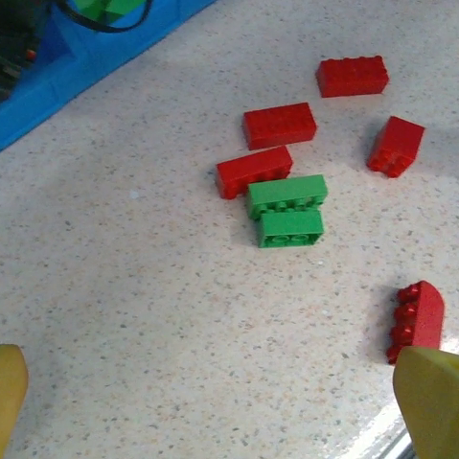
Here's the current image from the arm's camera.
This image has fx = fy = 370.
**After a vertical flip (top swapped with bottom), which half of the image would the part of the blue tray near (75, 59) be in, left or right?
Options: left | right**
left

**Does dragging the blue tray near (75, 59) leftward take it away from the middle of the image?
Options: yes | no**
yes

